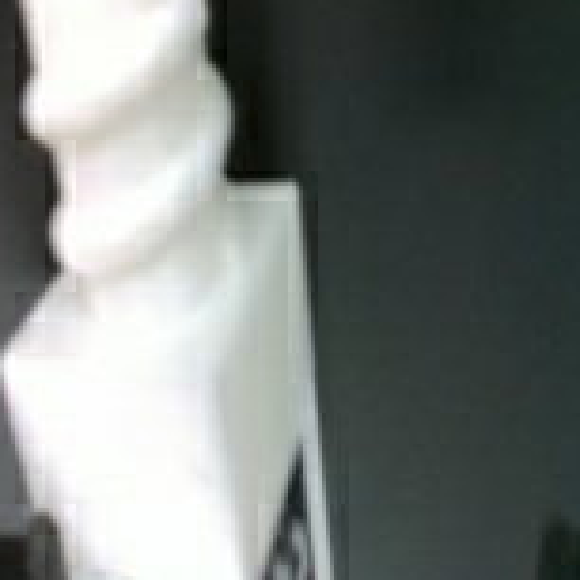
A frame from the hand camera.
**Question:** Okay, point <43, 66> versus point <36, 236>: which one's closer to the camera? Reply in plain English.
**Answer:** Point <43, 66> is closer to the camera.

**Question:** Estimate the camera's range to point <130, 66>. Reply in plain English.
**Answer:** Depth: 6.5 centimetres.

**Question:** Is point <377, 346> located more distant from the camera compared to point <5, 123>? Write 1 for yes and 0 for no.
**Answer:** 1

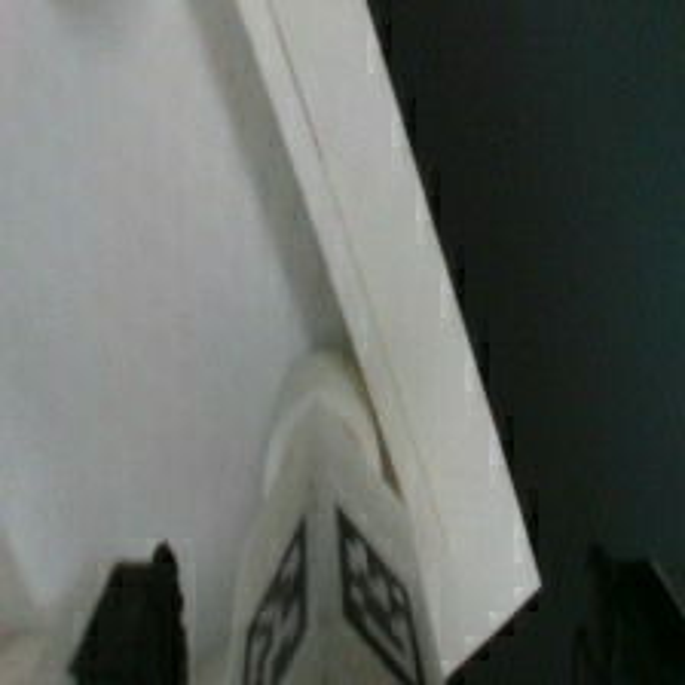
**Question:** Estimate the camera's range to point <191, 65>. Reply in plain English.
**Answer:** Depth: 14.4 centimetres.

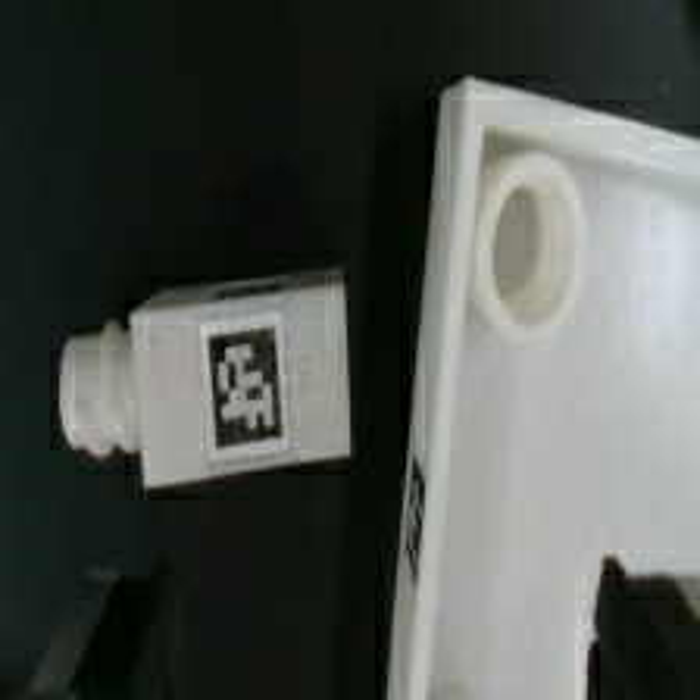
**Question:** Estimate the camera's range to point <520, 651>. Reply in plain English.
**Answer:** Depth: 19.1 centimetres.

